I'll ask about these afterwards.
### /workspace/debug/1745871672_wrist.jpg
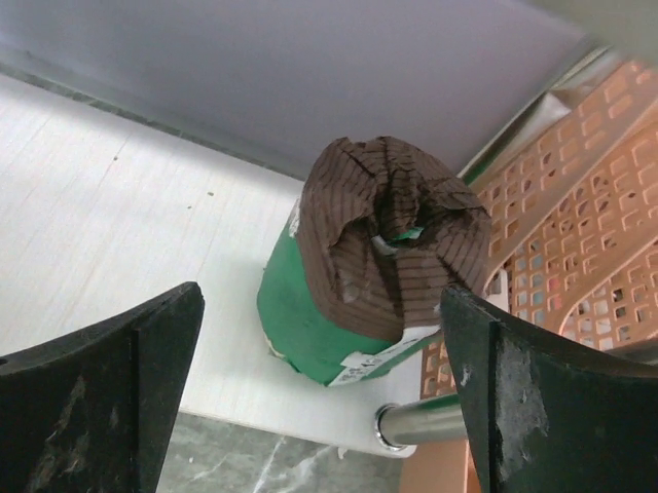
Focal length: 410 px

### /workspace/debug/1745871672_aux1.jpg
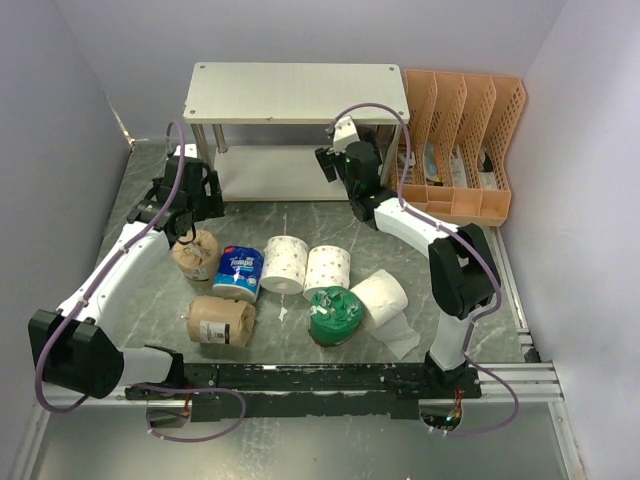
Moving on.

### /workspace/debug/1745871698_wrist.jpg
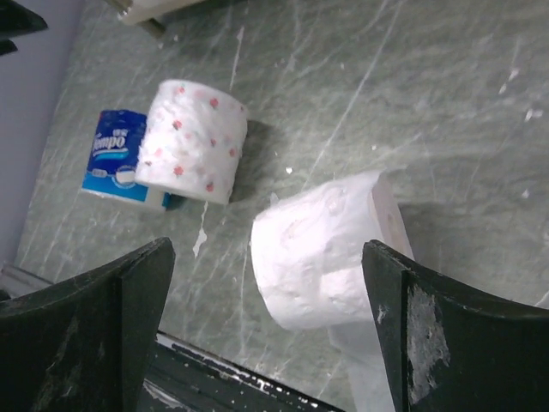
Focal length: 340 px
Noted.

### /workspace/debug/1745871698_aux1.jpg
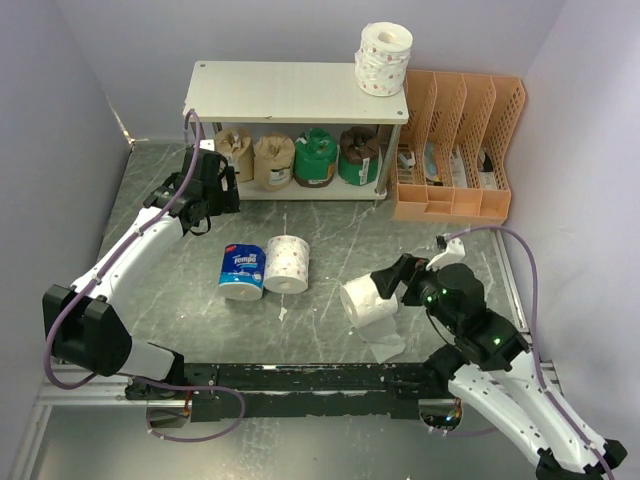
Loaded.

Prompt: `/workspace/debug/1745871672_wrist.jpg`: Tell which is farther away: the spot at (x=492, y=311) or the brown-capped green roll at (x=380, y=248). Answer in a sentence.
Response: Comparing the brown-capped green roll at (x=380, y=248) and the spot at (x=492, y=311), the more distant object is the brown-capped green roll at (x=380, y=248).

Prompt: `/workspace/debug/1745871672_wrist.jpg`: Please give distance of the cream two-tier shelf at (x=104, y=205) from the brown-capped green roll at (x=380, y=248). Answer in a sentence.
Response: The straight-line distance between the cream two-tier shelf at (x=104, y=205) and the brown-capped green roll at (x=380, y=248) is 8.2 inches.

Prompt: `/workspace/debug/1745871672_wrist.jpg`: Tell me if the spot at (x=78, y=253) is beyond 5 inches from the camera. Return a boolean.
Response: True

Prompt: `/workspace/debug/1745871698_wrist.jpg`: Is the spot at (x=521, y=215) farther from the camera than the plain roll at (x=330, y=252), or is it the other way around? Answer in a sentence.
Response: Comparing the plain roll at (x=330, y=252) and the spot at (x=521, y=215), the more distant object is the spot at (x=521, y=215).

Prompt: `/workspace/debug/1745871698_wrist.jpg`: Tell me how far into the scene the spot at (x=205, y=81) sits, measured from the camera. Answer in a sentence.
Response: From where the picture was taken, the spot at (x=205, y=81) is about 19.3 inches away.

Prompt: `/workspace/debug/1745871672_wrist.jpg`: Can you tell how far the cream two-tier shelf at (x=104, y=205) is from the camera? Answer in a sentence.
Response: The distance between the lens and the cream two-tier shelf at (x=104, y=205) is 11.2 inches.

